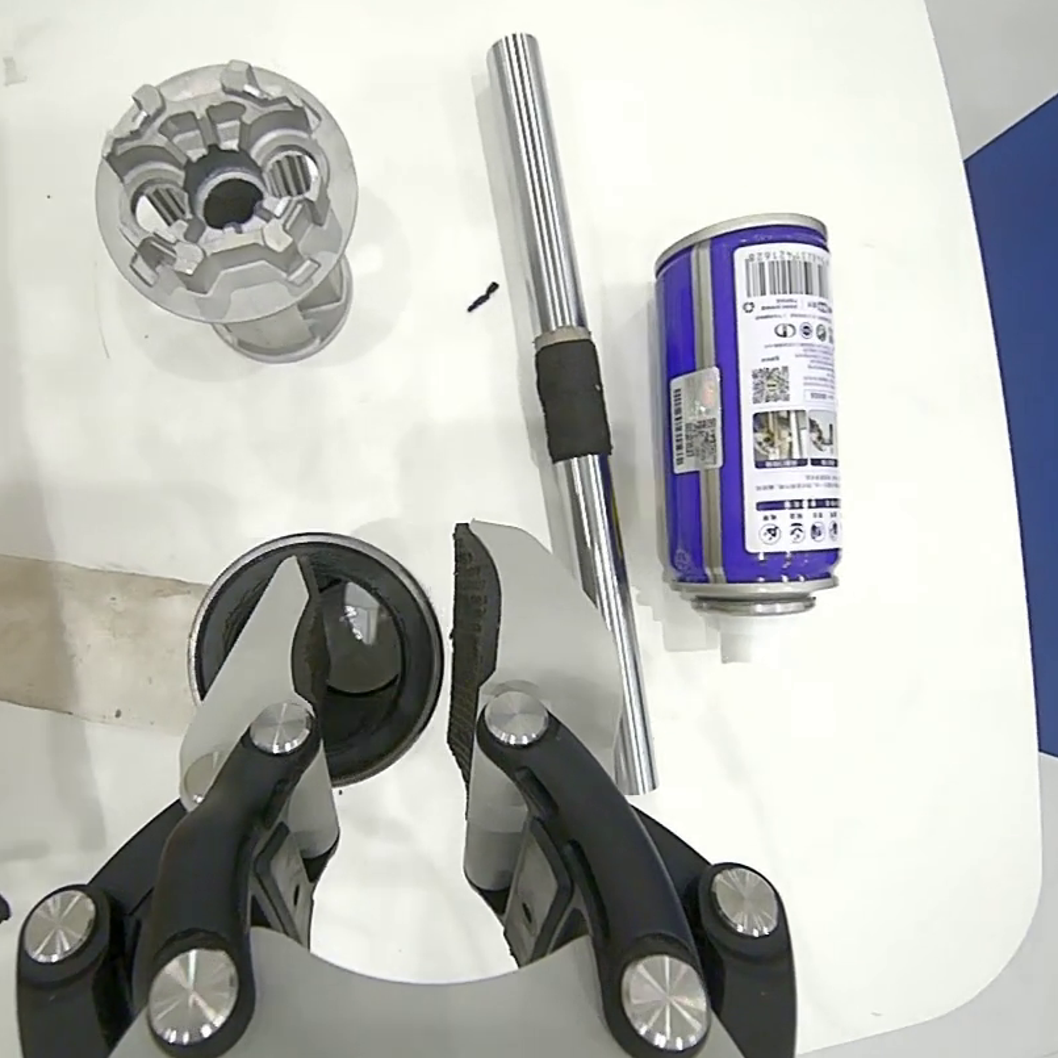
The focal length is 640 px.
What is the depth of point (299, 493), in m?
0.19
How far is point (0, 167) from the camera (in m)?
0.19
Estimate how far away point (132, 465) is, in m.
0.19
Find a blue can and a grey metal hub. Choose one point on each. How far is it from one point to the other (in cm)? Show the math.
Blue can: pixel (751, 485), depth ≈ 15.1 cm
Grey metal hub: pixel (225, 187), depth ≈ 14.3 cm
Difference across the image ≈ 14.2 cm
Depth difference = 15.1 - 14.3 = 0.8 cm
Distance = √(difference across the image² + depth difference²) = √(14.2² + 0.8²) = 14.2 cm
